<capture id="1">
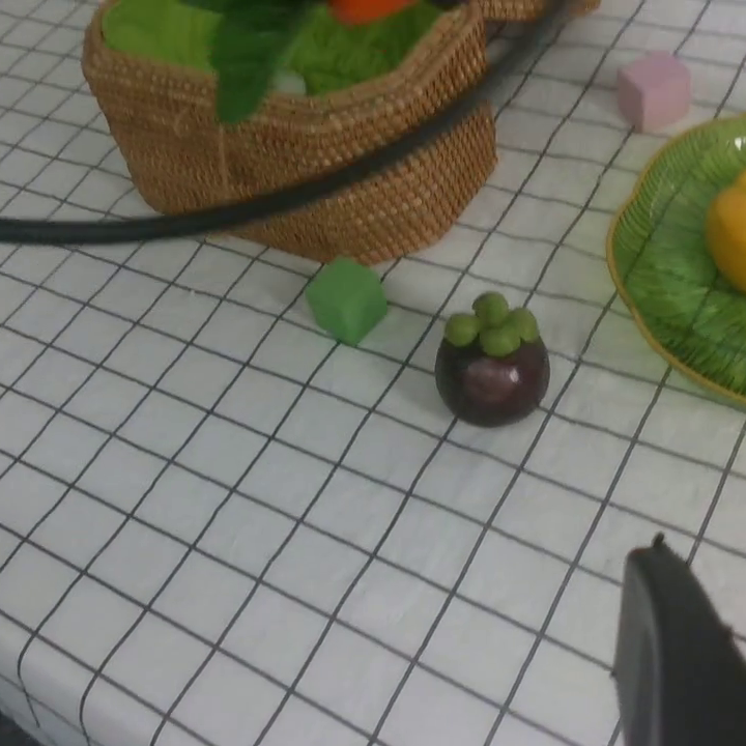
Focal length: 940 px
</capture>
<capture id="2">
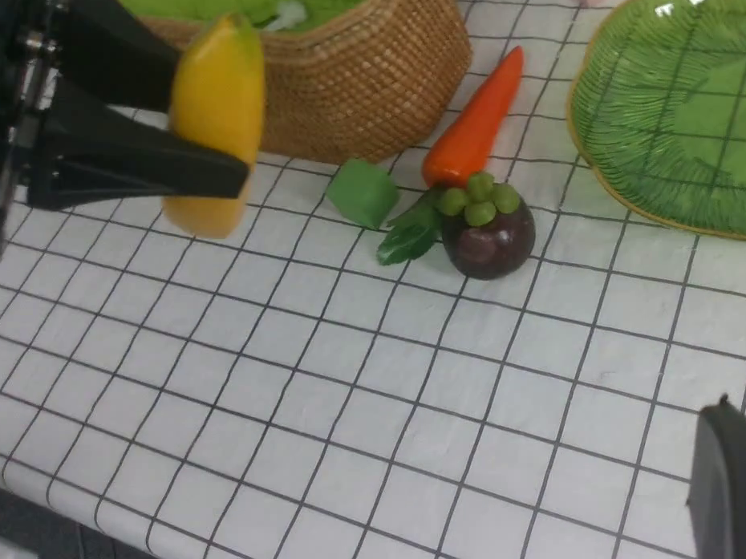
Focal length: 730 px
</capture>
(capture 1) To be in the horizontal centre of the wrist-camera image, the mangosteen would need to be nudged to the left.
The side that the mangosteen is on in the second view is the right.
